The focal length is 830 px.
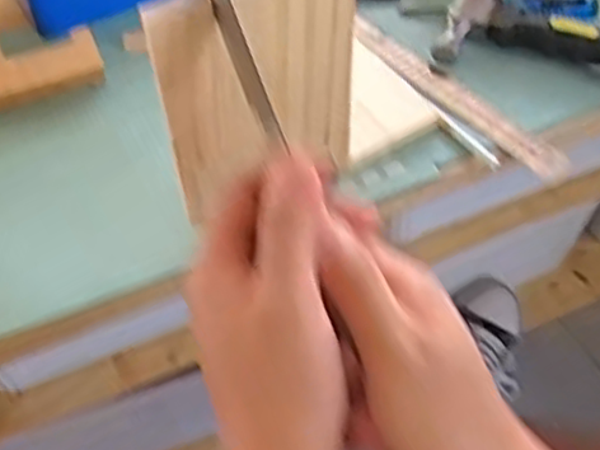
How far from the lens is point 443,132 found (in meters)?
0.608

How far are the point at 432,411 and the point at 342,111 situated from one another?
7.70 inches

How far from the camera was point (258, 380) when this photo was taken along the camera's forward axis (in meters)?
0.311

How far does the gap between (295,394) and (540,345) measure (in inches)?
34.07

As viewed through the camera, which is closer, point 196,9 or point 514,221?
point 196,9

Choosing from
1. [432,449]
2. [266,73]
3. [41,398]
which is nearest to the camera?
[432,449]

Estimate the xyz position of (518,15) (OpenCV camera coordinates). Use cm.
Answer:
(16.9, -16.3, 65.7)

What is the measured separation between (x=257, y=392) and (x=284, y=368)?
0.045 feet

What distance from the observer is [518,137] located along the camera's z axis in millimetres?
603

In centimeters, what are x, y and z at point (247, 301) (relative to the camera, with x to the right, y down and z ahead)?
(-2.0, 2.9, 31.6)

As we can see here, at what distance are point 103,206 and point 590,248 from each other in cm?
83.3

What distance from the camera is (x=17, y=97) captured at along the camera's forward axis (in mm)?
617

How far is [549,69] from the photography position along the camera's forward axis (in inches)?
25.82

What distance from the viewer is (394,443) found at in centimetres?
31.8

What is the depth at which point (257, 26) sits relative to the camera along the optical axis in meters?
0.376

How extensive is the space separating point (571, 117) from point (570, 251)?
564 mm

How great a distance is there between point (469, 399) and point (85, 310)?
284mm

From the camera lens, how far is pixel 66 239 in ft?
1.803

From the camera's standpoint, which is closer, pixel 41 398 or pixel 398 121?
pixel 398 121

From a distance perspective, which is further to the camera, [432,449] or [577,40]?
[577,40]

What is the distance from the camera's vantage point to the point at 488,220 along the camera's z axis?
928mm

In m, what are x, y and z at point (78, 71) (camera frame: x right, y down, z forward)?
(-0.171, -0.118, 0.628)

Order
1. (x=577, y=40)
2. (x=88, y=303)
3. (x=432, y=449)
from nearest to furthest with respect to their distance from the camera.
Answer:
(x=432, y=449), (x=88, y=303), (x=577, y=40)
